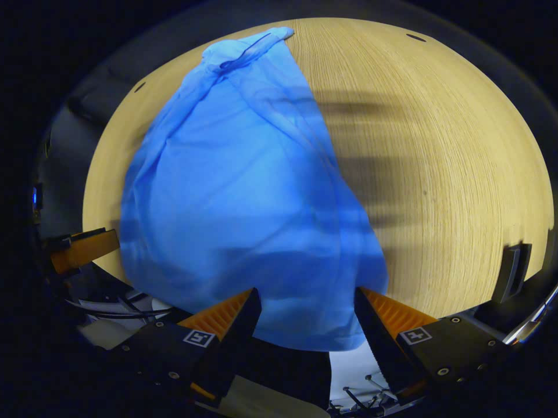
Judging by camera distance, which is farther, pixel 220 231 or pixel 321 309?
pixel 220 231

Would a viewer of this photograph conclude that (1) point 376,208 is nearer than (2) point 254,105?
Yes

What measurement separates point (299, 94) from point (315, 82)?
3.7cm

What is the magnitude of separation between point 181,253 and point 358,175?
18.4 centimetres

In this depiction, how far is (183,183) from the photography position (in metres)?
0.174

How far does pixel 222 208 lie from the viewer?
0.159 meters

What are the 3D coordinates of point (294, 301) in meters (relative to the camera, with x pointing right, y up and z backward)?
(0.010, -0.086, -0.135)

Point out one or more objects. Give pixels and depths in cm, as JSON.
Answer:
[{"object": "hem", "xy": [307, 339], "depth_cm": 12.7}, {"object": "shirt", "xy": [243, 174], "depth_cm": 15.6}]

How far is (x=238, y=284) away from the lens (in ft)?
0.491

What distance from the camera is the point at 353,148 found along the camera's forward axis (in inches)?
5.32

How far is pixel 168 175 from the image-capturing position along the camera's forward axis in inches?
7.13

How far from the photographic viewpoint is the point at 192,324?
3.27 inches

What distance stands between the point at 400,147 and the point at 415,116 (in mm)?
50

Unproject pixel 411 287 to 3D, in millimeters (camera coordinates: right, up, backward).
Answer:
(106, -73, -111)

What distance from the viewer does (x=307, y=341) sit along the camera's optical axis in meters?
0.127

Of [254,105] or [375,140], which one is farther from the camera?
[254,105]

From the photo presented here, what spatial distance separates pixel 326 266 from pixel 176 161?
192mm

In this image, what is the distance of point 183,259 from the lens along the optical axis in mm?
166
